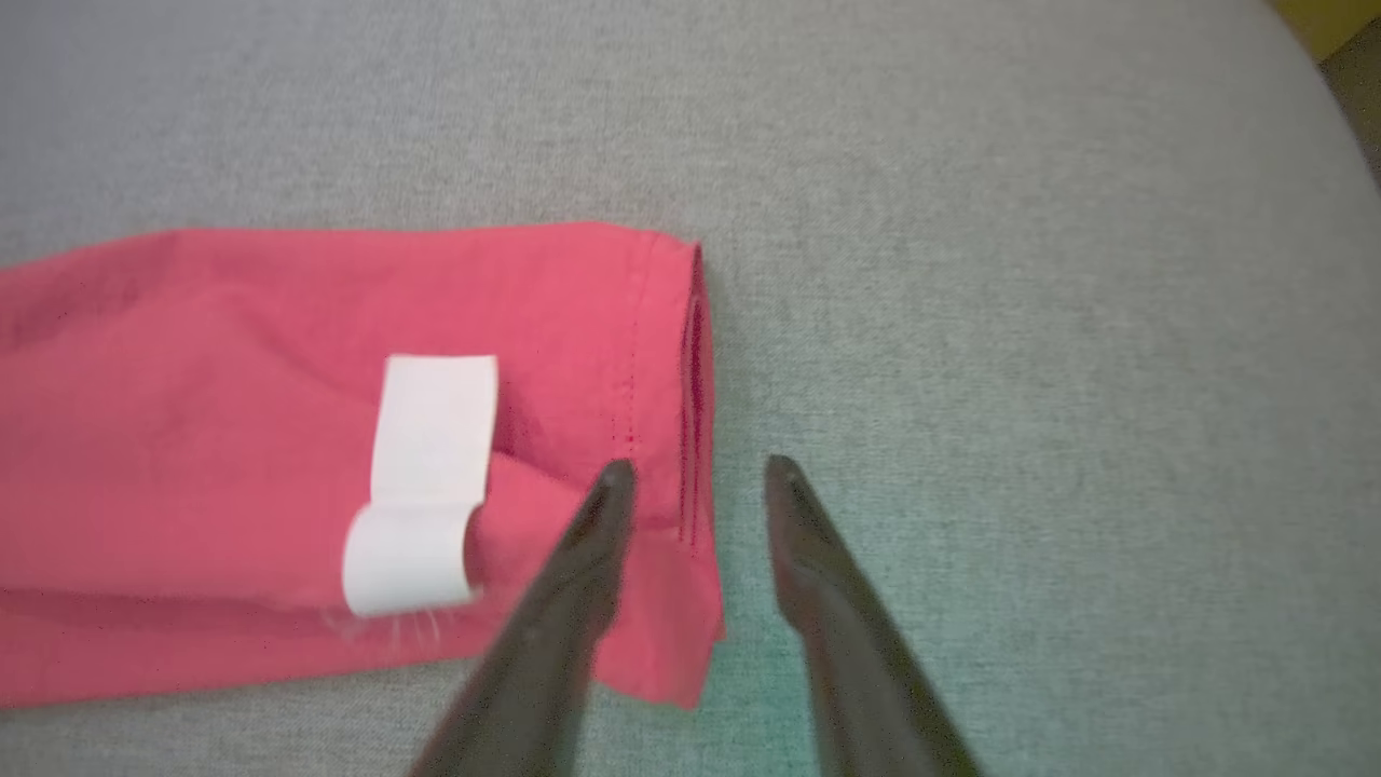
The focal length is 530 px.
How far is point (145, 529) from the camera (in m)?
0.12
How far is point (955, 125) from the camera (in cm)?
17.6
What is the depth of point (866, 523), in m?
0.14
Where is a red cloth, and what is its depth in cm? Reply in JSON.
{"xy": [199, 341], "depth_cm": 13.7}
